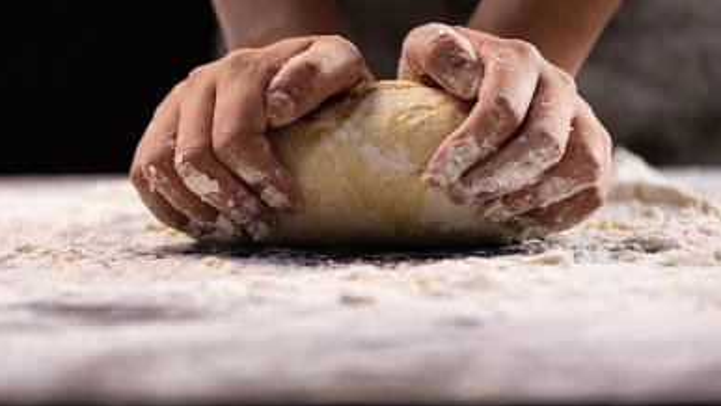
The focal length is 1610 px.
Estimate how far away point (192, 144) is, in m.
0.68
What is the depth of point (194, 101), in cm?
69.6
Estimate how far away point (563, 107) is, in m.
0.68
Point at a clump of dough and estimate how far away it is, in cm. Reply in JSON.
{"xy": [379, 172], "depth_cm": 69.1}
